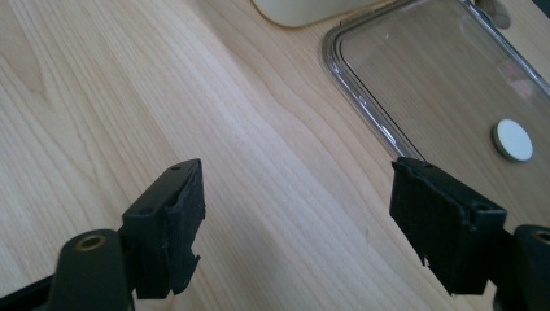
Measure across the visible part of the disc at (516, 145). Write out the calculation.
True size ~ 3.7 cm
Endpoints: (495, 124), (529, 158)
Apparent size = sqrt((529 - 495)**2 + (158 - 124)**2) = 48 px
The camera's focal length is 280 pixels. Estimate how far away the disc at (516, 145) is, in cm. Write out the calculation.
Depth = focal length * true size / apparent size = 280 * 3.7 / 48 = 21.6 cm
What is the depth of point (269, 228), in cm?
14.8
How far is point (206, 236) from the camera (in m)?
0.14
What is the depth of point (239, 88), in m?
0.17
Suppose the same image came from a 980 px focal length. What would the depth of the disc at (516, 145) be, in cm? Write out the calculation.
Depth = focal length * true size / apparent size = 980 * 3.7 / 48 = 75.5 cm
